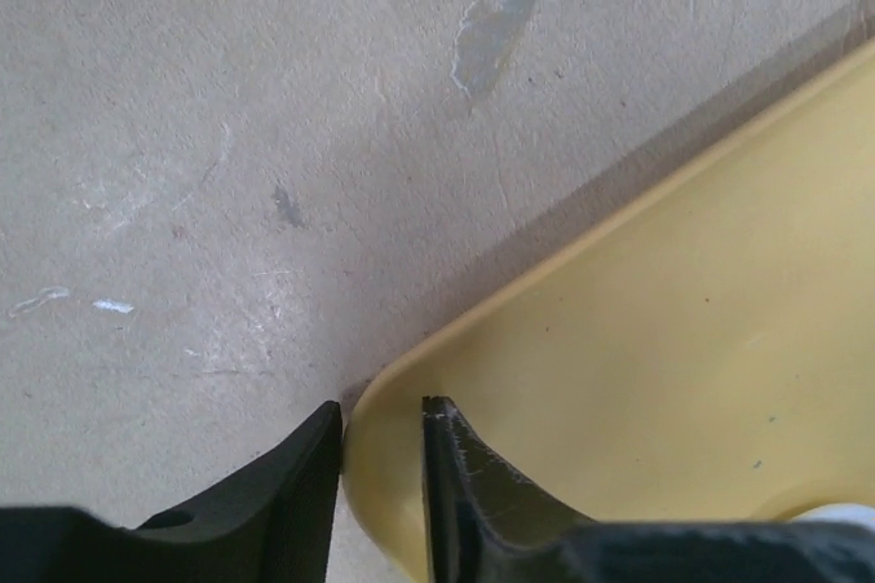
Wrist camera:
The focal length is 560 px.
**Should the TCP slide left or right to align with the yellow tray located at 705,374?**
right

